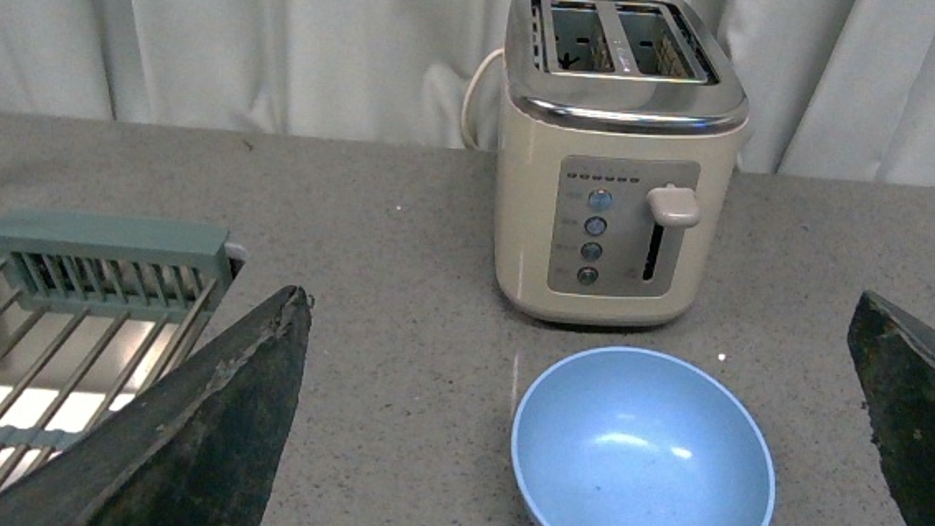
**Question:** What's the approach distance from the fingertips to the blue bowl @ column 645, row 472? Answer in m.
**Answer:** 0.171m.

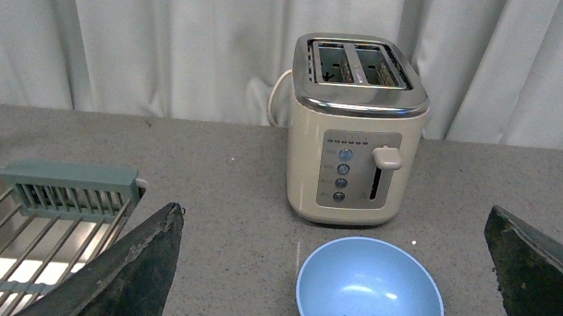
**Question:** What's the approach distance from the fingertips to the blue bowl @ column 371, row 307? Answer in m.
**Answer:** 0.171m.

